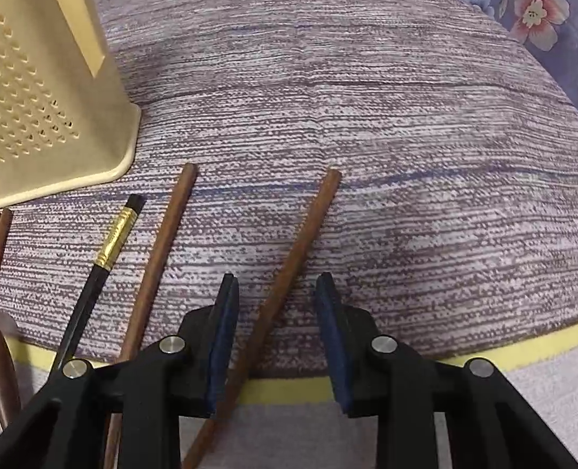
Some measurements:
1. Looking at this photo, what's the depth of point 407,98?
about 18.1 cm
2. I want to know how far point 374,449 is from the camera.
about 10.0 cm
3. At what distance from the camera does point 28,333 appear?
about 12.3 cm
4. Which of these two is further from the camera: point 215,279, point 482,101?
point 482,101
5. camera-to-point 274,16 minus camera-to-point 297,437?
about 13.1 cm
